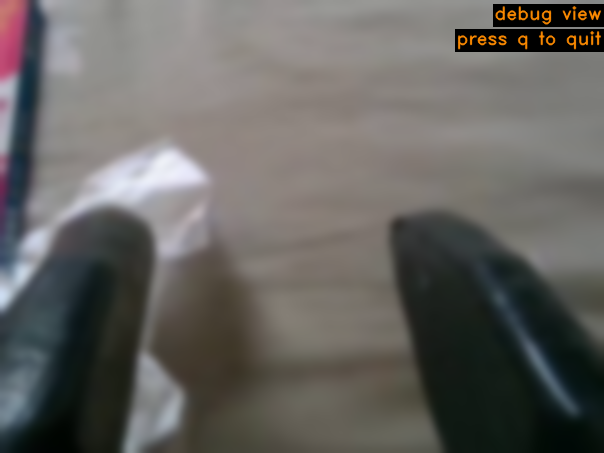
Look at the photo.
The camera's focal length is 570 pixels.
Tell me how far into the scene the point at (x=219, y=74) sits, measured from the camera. Roughly 27.2 centimeters.
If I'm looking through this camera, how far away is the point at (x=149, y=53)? It's roughly 27.7 centimeters from the lens.
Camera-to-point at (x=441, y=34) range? That's 28.1 centimeters.
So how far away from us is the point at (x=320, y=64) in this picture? I'd estimate 27.4 centimeters.
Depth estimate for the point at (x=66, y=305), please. Roughly 6.3 centimeters.
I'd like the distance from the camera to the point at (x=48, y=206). I'd say 24.4 centimeters.
